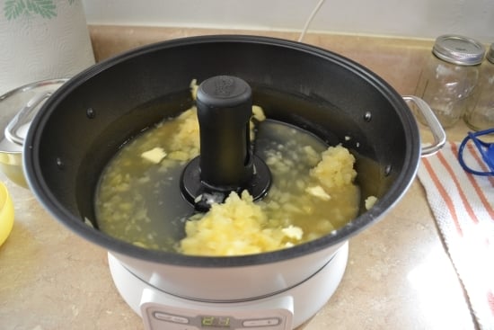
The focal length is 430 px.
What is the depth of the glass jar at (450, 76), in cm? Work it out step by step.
Opposite edges: (480, 43), (444, 128)
Real span ≈ 20.4 cm
Span in the image = sqrt((480 - 444)^2 + (128 - 43)^2) = 92 px
Depth = focal length * real span / span in the image = 430 * 20.4 / 92 = 95.3 cm
